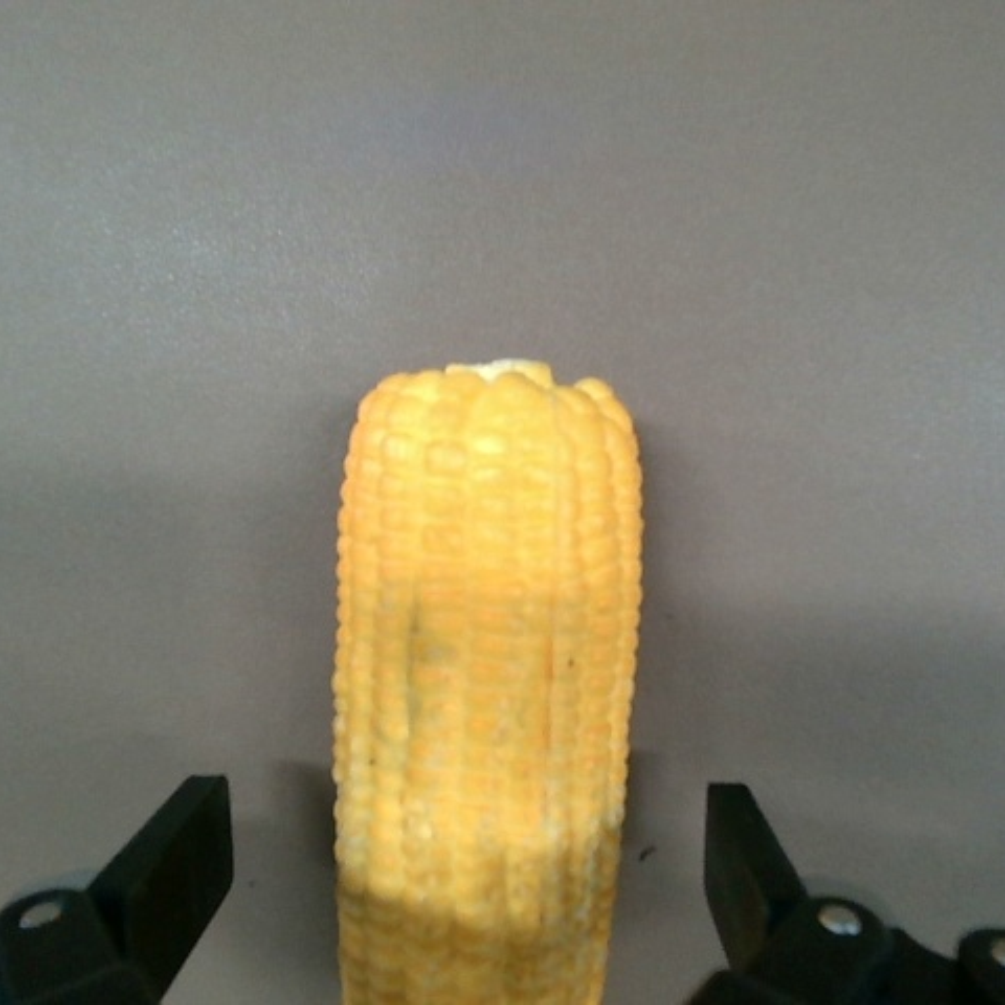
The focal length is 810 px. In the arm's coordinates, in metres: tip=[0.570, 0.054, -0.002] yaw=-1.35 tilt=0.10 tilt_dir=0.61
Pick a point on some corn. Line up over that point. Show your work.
Corn: pixel (488, 524)
Where the gripper would land: (475, 800)
Gap right in the picture ≈ 0.008 m
Gap up in the picture ≈ 0.058 m
Picture right, in the arm's axes = (cos(yaw), sin(yaw)) = (cos(-1.35), sin(-1.35)) = (0.219, -0.976)
Picture up, in the arm's axes = (-sin(yaw), cos(yaw)) = (0.976, 0.219)
Move = gap right × picture right + gap up × picture up = 0.008 × (0.219, -0.976) + 0.058 × (0.976, 0.219) = (0.058, 0.005) m
Target = tip + move = (0.570, 0.054) + (0.058, 0.005) = (0.628, 0.059) m
Length of the move = √(0.058² + 0.005²) = 0.058 m
Lined up to begin with (within 0.02 m)? 0.058 ≥ 0.02, so no
